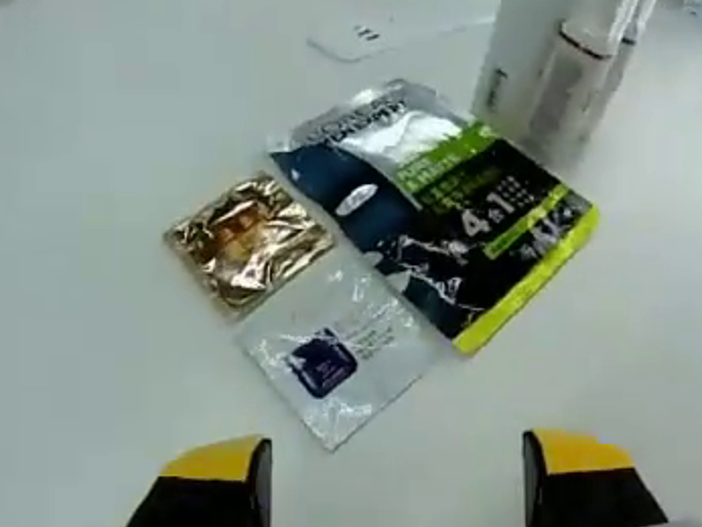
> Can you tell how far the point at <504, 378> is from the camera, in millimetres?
Looks like 166 mm.
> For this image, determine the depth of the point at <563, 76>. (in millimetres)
About 185 mm.
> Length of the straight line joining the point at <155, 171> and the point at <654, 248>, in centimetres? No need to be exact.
They're about 29 cm apart.
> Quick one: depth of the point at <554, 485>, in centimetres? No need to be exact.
I'd say 7 cm.
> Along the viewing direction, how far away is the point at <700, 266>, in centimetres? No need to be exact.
Around 20 cm.
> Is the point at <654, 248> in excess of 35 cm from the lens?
no
